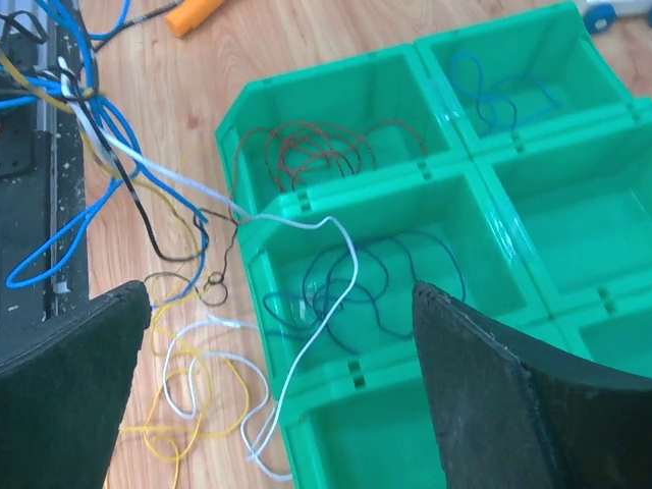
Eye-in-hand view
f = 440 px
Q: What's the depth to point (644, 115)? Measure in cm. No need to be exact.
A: 33 cm.
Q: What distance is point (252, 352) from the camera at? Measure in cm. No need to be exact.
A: 34 cm.
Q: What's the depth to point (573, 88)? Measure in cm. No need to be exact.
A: 43 cm.
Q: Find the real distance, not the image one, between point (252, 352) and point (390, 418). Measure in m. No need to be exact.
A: 0.11 m.
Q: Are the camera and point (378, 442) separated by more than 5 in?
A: Yep.
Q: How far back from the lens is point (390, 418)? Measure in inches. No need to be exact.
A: 13 in.
